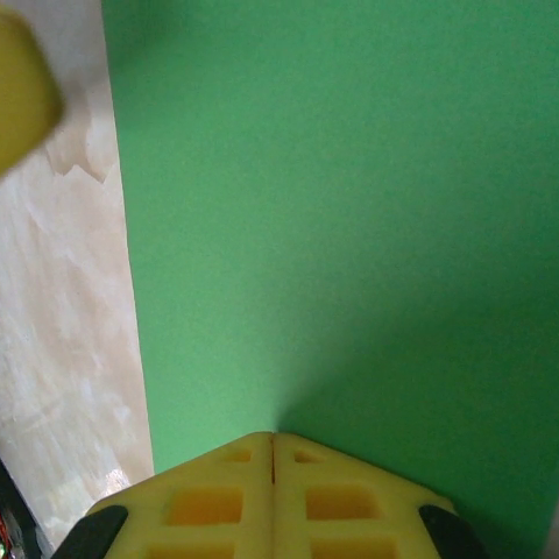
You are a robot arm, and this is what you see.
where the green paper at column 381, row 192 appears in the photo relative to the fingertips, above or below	above
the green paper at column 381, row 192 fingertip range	0.059 meters
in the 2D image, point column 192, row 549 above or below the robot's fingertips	below
